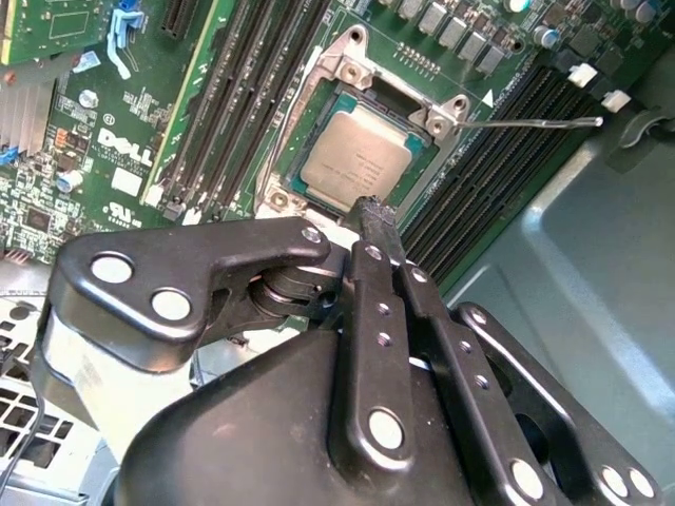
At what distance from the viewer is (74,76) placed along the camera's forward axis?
183 millimetres

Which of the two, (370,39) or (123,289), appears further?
(370,39)

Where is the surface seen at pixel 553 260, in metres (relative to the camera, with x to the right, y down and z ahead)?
(0.100, 0.005, 0.191)

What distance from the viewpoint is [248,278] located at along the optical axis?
0.323 ft

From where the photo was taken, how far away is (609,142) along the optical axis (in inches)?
7.61

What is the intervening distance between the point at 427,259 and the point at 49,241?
211mm

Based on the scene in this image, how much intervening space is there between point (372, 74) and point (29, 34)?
0.122 m

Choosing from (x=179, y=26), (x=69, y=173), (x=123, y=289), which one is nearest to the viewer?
(x=123, y=289)

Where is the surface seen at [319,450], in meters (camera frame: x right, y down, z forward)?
(-0.003, 0.030, 0.062)

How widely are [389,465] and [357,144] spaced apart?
0.156m

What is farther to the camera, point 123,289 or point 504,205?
point 504,205

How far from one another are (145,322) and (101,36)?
0.145 m

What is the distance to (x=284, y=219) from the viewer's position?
114 millimetres

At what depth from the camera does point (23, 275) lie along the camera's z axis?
260 millimetres

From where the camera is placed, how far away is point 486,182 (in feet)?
0.688

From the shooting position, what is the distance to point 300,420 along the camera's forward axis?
0.065m

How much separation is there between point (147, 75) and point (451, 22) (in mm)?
132

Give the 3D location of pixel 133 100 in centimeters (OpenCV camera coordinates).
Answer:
(-9.3, -6.9, 19.0)

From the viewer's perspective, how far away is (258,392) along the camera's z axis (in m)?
0.066

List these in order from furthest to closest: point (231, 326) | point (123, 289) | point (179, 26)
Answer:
point (179, 26)
point (231, 326)
point (123, 289)

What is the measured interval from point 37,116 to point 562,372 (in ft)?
0.814

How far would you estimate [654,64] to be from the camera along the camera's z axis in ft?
0.597

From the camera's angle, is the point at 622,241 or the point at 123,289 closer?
the point at 123,289
